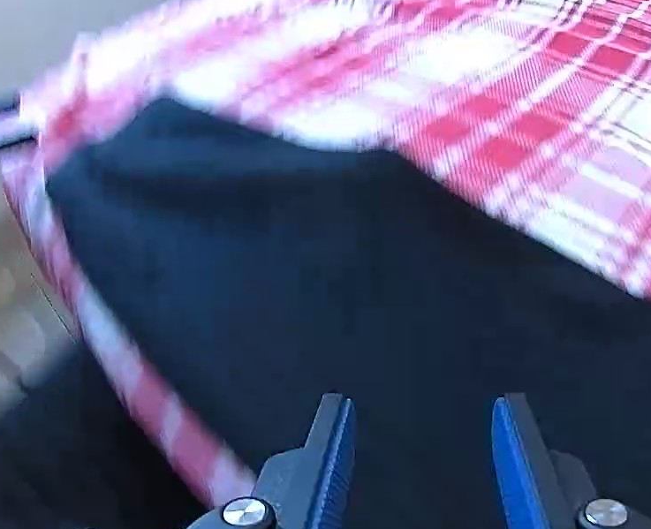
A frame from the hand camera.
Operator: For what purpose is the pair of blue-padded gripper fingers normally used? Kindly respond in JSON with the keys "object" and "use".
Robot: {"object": "gripper fingers", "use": "grasping and holding objects"}
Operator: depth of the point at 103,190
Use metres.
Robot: Around 0.343m
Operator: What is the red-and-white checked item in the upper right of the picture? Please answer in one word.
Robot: Cloth
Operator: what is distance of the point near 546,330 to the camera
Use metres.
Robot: Around 0.199m
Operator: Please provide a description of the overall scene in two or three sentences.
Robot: A piece of dark fabric lies on a red, pink and white plaid cloth that hangs over the edge of a surface. Two gripper fingers with blue inner pads extend into view from the bottom of the picture. Parts of the image are blurred, and the plaid cloth is brightly lit near the top.
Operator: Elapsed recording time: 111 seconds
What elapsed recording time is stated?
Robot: The stated elapsed recording time is 111 seconds.
